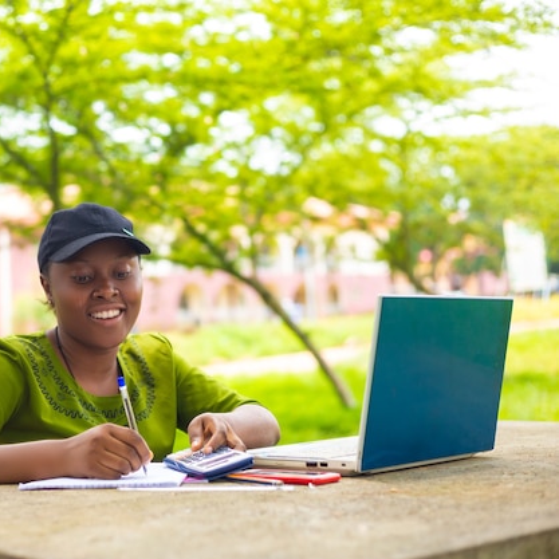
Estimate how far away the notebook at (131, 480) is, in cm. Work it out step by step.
Edge pixels: (19, 483), (186, 478)
True size ≈ 28.4 cm
Apparent size = √((186 - 19)² + (483 - 478)²) = 167 px
Focal length ≈ 980 px
Depth = focal length · true size / apparent size = 980 · 28.4 / 167 = 166.7 cm
